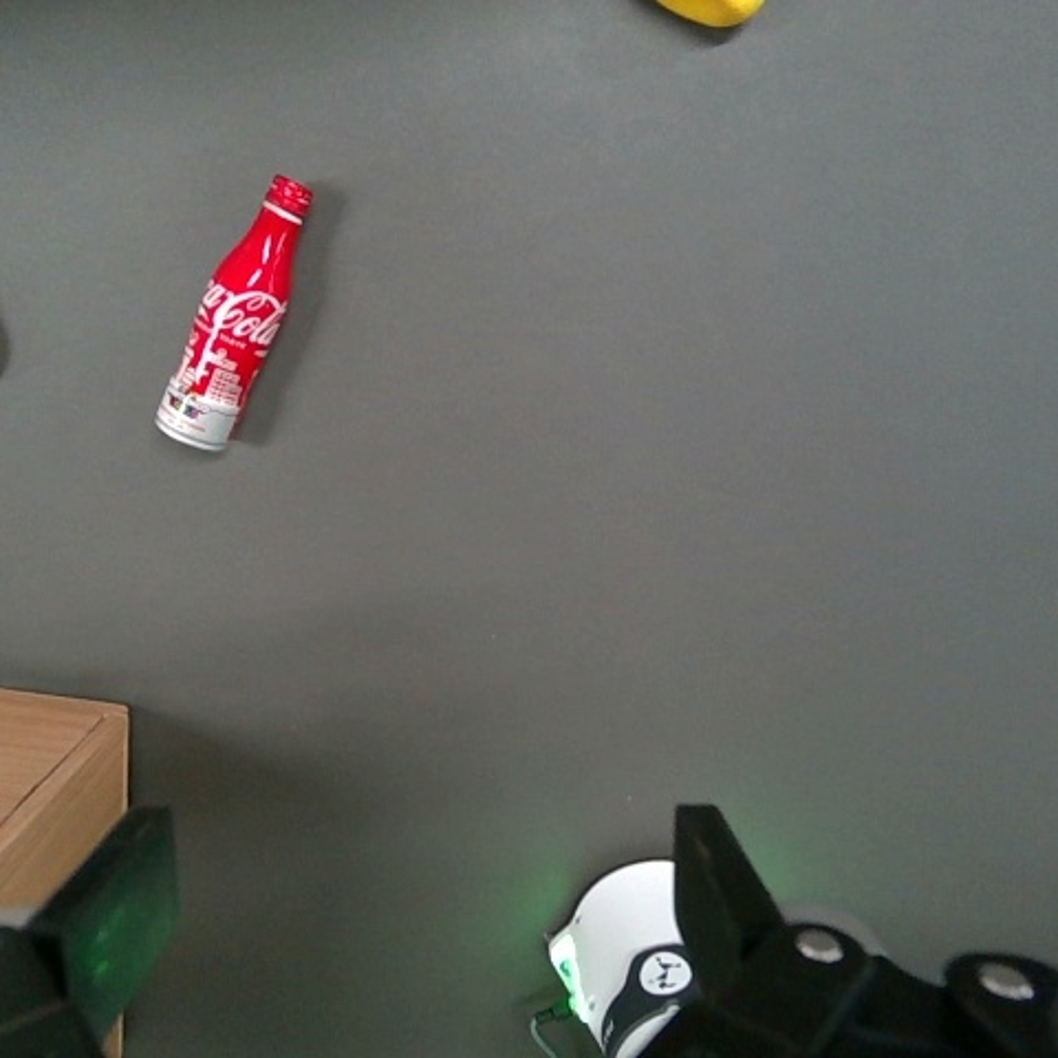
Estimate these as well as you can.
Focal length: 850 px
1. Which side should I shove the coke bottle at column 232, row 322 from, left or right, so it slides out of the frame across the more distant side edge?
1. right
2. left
2.
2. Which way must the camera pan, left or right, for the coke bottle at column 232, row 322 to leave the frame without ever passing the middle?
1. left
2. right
2.
